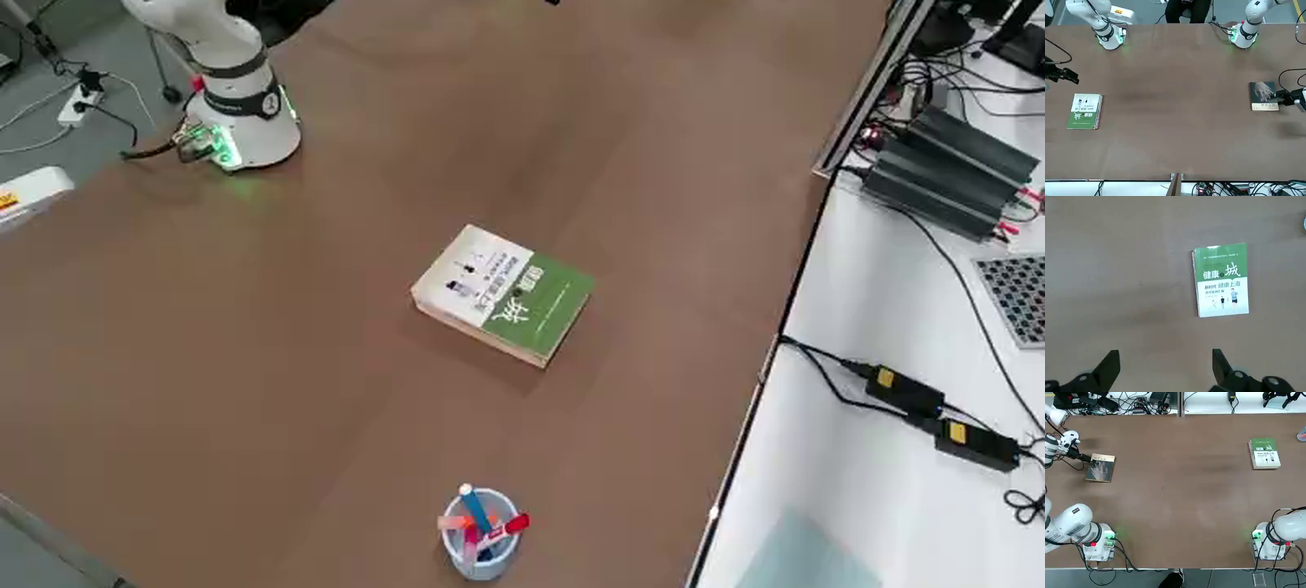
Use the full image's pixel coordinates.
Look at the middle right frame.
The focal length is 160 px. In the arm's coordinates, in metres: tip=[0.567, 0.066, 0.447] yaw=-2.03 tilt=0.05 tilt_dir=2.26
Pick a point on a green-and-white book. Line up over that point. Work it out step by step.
Green-and-white book: at (1221, 280)
Where the gripper would land: (1176, 290)
Offset right in the picture: about 0.154 m
Offset up in the picture: about 0.043 m
Picture right, in the arm's axes = (cos(yaw), sin(yaw)) = (cos(-2.03), sin(-2.03)) = (-0.443, -0.896)
Picture up, in the arm's axes = (-sin(yaw), cos(yaw)) = (0.896, -0.443)
Move = offset right * picture right + offset up * picture up = 0.154 * (-0.443, -0.896) + 0.043 * (0.896, -0.443) = (-0.030, -0.157) m
New position = tip + move = (0.567, 0.066) + (-0.030, -0.157) = (0.537, -0.091) m
Length of the move = sqrt((-0.030)^2 + (-0.157)^2) = 0.160 m
Already lined up (within 0.02 m)? 0.160 >= 0.02, so no
